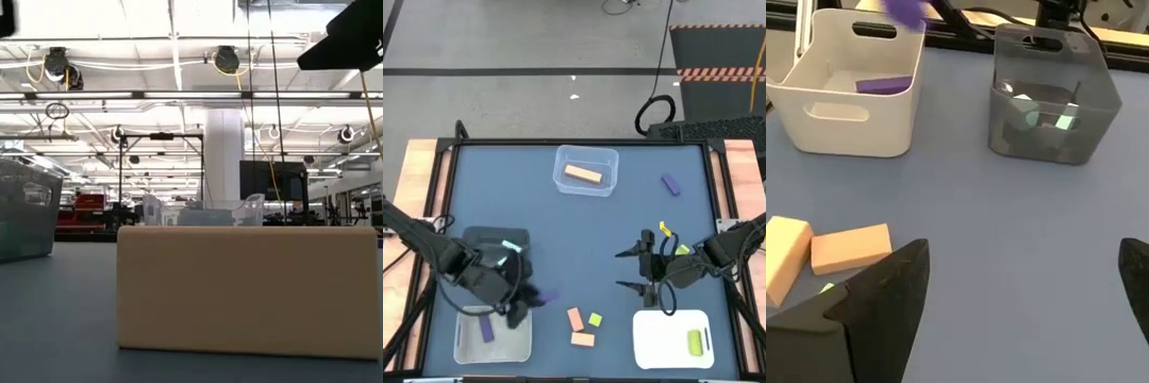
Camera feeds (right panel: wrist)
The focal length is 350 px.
Moving straight along its axis, the tool tip reaches the level of the teal block located at 1061,121 after 0.26 m.
Relative to the jaws, the side-to-side position of the teal block located at 1061,121 is 0.06 m right.
